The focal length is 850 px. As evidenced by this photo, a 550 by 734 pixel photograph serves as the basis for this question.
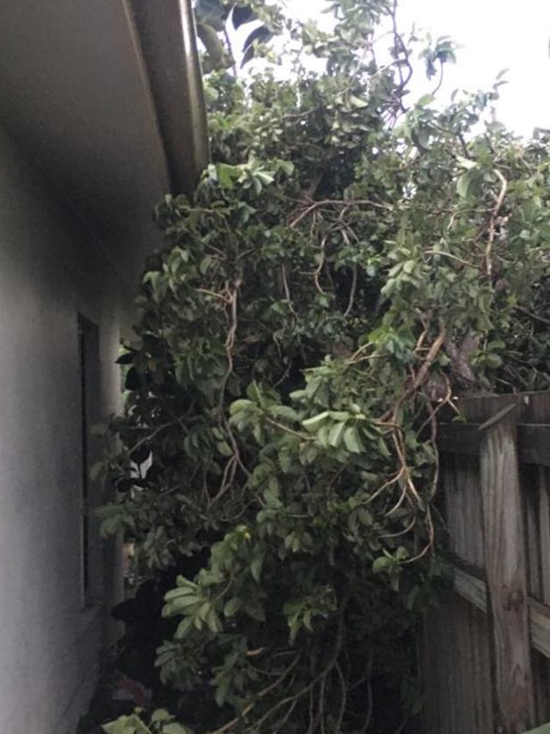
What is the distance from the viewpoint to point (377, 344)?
2821 millimetres

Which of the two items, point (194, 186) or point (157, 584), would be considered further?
point (157, 584)

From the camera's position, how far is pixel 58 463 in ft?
14.6

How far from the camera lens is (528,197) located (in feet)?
10.4

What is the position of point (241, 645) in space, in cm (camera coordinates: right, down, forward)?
(-13, 111, 344)

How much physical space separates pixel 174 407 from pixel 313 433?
1719mm

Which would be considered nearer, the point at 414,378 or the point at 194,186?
the point at 414,378

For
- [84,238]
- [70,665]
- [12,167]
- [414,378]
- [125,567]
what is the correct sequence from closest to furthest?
[414,378], [12,167], [70,665], [84,238], [125,567]

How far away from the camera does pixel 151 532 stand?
156 inches

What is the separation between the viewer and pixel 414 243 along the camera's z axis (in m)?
3.01

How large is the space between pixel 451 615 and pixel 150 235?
130 inches

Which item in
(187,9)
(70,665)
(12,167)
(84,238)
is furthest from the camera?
(84,238)

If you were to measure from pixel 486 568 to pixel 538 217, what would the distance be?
1305 mm

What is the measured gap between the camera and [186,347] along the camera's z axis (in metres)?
3.70

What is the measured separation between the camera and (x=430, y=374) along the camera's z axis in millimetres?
3149

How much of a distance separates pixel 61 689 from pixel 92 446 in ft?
6.25

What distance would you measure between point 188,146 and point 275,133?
88 centimetres

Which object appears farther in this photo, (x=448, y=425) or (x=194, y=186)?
(x=194, y=186)

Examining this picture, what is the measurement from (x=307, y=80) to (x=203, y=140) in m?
1.16

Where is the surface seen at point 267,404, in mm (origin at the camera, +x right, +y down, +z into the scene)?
(-28, 131, 3004)

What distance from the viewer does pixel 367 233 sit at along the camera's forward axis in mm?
4406

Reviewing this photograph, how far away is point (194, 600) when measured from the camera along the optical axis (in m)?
3.11

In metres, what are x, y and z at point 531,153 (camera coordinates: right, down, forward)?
(1.31, -1.09, 4.32)
